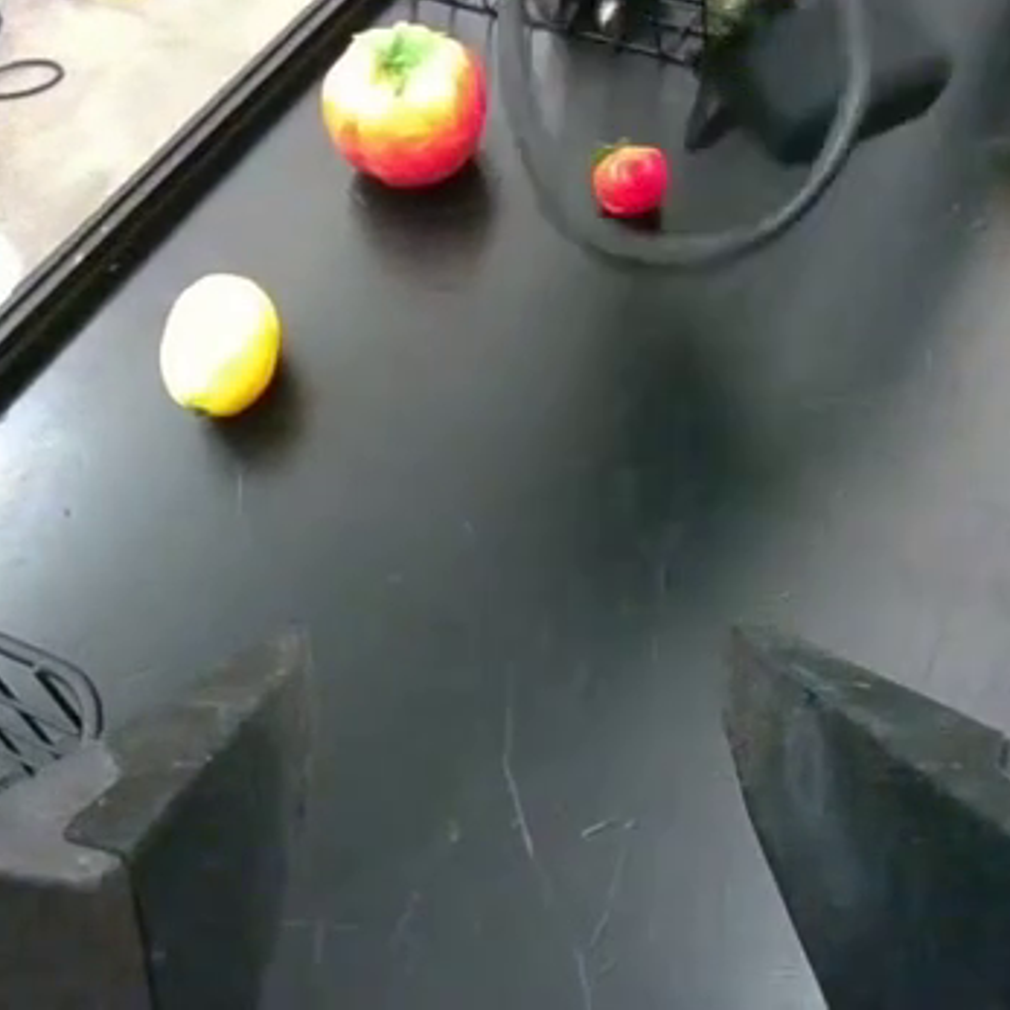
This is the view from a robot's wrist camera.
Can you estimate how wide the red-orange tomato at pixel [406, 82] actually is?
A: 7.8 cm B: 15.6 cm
A
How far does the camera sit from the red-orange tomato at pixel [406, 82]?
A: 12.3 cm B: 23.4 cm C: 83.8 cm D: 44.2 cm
D
